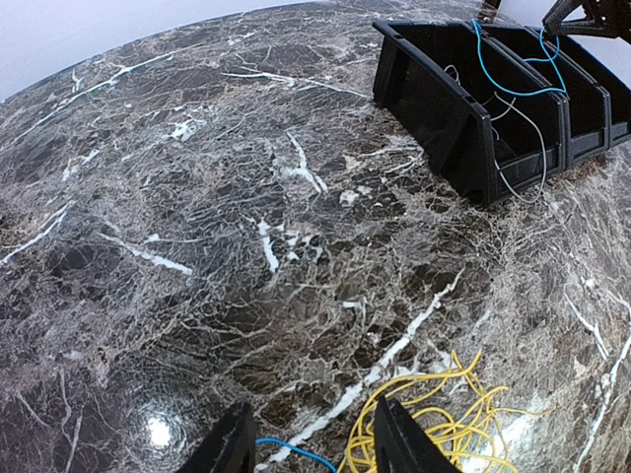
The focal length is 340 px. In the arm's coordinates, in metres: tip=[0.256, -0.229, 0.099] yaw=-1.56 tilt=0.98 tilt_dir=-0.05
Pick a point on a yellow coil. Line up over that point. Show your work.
Yellow coil: pixel (463, 438)
Spot straight below the gripper: (301, 421)
Gap right in the image ≈ 0.097 m
Gap up in the image ≈ -0.020 m
Image right, in the arm's axes = (cos(yaw), sin(yaw)) = (cos(-1.56), sin(-1.56)) = (0.011, -1.000)
Image up, in the arm's axes = (-sin(yaw), cos(yaw)) = (1.000, 0.011)
Move = gap right × image right + gap up × image up = 0.097 × (0.011, -1.000) + (-0.020) × (1.000, 0.011) = (-0.019, -0.097) m
Goal = tip + move = (0.256, -0.229) + (-0.019, -0.097) = (0.237, -0.326) m
Length of the move = √((-0.019)² + (-0.097)²) = 0.099 m
Lined up before the move (within 0.02 m)? 0.099 ≥ 0.02, so no
